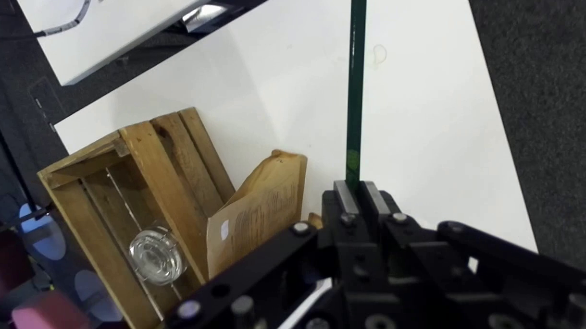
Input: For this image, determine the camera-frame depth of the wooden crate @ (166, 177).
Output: Looking through the camera, the wooden crate @ (166, 177) is about 435 millimetres away.
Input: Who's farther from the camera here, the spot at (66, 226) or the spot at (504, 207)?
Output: Checking the spot at (66, 226) against the spot at (504, 207), the farther from the camera turns out to be the spot at (66, 226).
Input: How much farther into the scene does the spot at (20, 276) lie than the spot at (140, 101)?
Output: The additional distance from the camera to the spot at (20, 276), beyond the spot at (140, 101), is 1422 millimetres.
